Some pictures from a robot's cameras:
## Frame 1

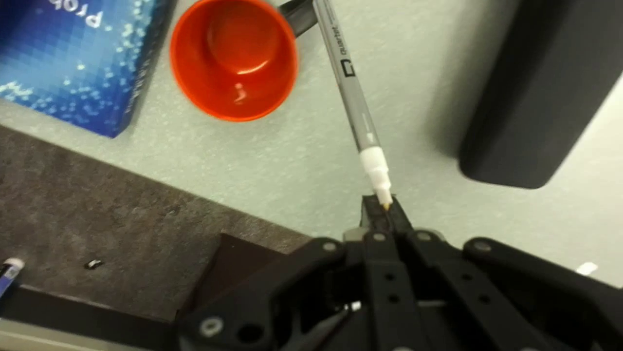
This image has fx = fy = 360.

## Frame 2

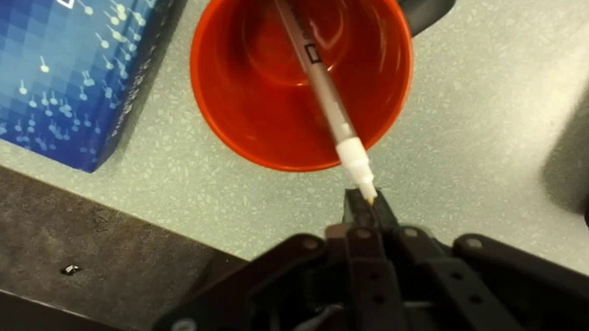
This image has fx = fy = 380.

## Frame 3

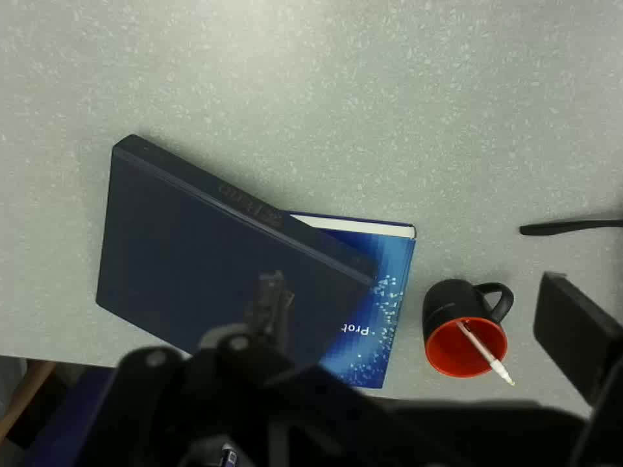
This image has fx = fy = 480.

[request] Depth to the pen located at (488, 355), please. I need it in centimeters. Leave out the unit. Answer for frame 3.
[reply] 53.8
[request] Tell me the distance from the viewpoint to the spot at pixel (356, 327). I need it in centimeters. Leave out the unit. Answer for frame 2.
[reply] 7.8
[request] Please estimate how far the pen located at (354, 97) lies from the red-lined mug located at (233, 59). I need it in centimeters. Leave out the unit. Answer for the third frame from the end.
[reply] 19.2
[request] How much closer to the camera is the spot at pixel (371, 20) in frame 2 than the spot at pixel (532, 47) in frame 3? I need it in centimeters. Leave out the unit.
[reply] 27.4
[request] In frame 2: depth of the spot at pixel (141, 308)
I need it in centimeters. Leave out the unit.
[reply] 149.7
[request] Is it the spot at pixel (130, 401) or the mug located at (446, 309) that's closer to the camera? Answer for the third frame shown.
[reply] spot at pixel (130, 401)
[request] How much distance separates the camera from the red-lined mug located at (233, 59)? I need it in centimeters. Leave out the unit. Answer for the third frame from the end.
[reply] 32.8
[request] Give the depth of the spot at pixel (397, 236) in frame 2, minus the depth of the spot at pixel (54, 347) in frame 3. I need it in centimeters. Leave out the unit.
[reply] -57.5
